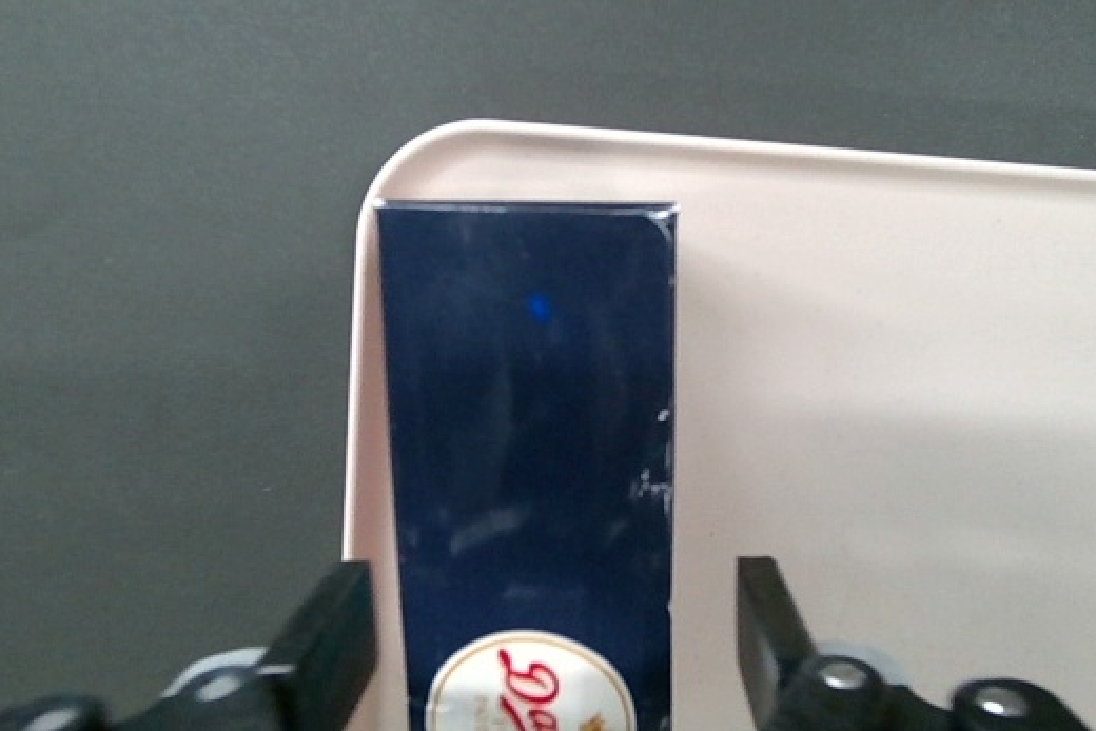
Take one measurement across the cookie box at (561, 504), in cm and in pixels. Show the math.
Real span ≈ 4.9 cm
Opposite edges: (393, 504), (671, 504)
Apparent span = 671 - 393 = 278 px
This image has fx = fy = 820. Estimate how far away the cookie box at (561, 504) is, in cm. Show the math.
Distance = focal length * real span / apparent span = 820 * 4.9 / 278 = 14.5 cm
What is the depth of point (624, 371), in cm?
14.2
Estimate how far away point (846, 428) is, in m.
0.238
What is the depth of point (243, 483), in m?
0.238
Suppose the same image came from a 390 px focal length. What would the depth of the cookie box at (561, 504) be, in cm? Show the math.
Distance = focal length * real span / apparent span = 390 * 4.9 / 278 = 6.9 cm
